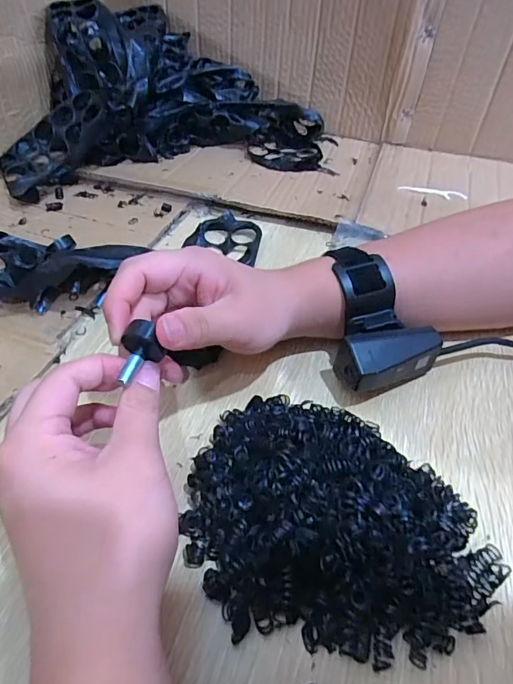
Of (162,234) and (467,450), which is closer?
(467,450)

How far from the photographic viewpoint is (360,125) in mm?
574

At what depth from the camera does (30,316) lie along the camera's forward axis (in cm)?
34.9

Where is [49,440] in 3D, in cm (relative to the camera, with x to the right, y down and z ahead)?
(-8.7, 4.0, 18.5)

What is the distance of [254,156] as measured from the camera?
0.534m

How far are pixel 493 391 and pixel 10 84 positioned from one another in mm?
566

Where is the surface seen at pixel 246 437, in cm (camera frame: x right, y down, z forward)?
(-0.7, 5.4, 26.9)

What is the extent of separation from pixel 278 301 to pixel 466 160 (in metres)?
0.427

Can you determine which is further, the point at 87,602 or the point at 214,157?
the point at 214,157

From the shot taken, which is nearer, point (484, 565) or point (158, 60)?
point (484, 565)

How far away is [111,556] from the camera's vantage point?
16.9cm

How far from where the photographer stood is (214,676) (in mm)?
211

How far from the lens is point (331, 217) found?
1.442 feet

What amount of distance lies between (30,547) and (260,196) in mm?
390

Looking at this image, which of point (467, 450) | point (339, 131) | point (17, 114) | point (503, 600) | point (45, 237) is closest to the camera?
point (503, 600)

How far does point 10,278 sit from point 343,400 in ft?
0.901

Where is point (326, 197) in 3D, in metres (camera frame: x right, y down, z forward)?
(0.074, -0.159, 0.474)

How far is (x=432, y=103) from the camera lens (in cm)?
53.2

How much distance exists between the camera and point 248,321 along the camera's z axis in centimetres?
26.2

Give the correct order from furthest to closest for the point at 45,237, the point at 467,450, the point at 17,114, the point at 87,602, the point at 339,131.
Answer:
the point at 339,131 → the point at 17,114 → the point at 45,237 → the point at 467,450 → the point at 87,602

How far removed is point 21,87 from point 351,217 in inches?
16.20

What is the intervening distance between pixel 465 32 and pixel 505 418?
422 mm

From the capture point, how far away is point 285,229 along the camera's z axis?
452mm
